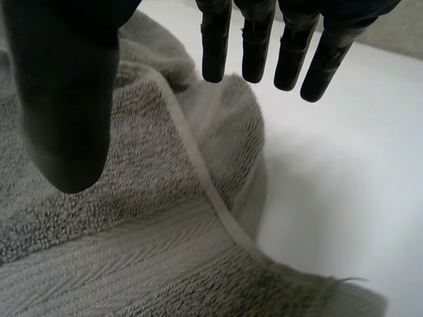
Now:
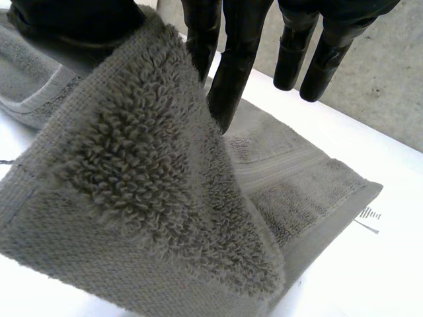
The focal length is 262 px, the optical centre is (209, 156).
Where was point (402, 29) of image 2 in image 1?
out of view
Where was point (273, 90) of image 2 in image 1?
hidden
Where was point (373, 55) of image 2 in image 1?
out of view
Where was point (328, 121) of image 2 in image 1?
[407, 74]
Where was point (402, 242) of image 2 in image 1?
out of view
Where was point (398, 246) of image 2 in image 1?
out of view
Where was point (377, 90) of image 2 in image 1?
out of view
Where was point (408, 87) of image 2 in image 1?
out of view
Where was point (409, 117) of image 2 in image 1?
out of view
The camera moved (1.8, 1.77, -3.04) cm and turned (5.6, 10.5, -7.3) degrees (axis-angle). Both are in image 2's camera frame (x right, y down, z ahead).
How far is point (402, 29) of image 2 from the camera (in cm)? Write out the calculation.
Same point in image 1: out of view, so can't triangulate
Depth: about 52.9 cm
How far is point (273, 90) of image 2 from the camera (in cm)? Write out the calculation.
Same point in image 1: hidden, so can't triangulate
Depth: about 63.9 cm
